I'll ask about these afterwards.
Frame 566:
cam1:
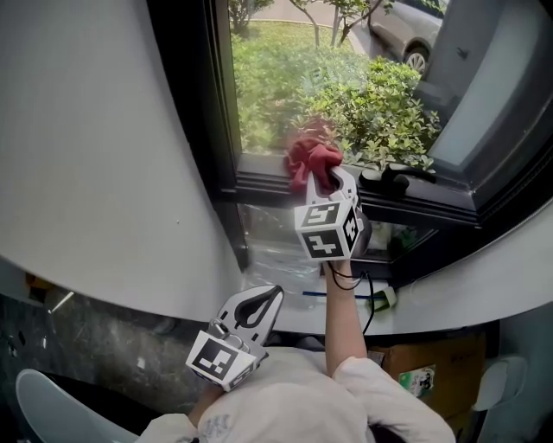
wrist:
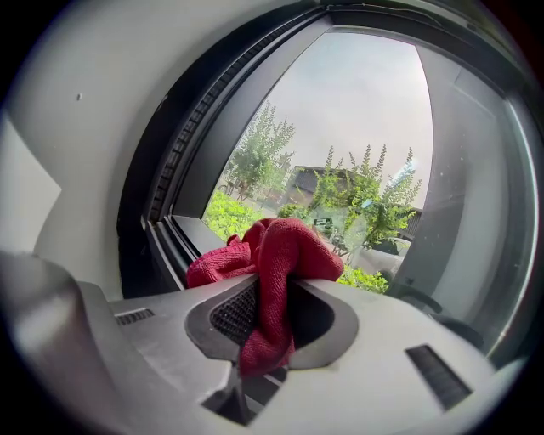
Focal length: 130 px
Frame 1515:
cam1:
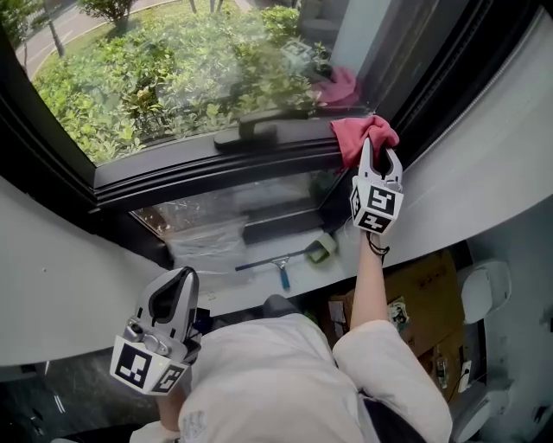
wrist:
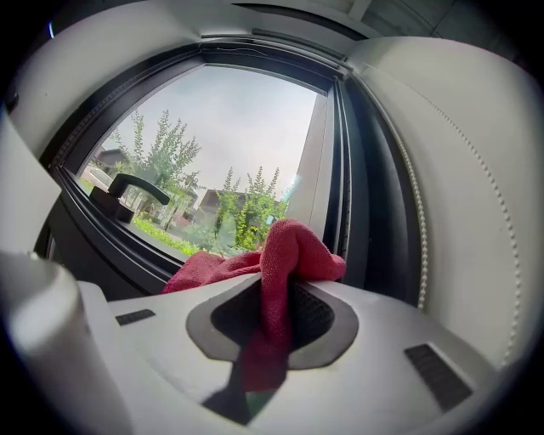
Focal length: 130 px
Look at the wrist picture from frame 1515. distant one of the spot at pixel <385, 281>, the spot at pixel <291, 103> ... The spot at pixel <291, 103>
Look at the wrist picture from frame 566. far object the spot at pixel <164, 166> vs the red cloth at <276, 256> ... The spot at pixel <164, 166>
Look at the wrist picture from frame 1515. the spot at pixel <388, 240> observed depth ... 4 inches
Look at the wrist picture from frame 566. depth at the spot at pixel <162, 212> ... 6 inches
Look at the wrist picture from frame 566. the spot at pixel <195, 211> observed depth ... 7 inches
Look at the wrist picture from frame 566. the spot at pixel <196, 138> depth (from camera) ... 5 inches
